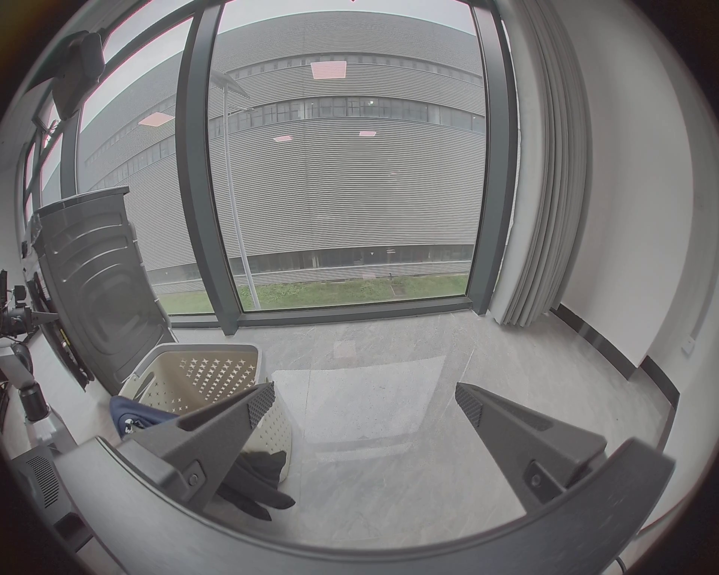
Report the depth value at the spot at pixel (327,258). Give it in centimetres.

Roughly 100.2 centimetres.

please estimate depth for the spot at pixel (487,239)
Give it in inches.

I'd estimate 37.3 inches.

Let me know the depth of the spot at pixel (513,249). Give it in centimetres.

82.5 centimetres.

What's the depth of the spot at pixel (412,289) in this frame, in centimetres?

The depth is 114.3 centimetres.

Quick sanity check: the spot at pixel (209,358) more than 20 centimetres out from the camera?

yes

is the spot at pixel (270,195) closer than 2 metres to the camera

yes

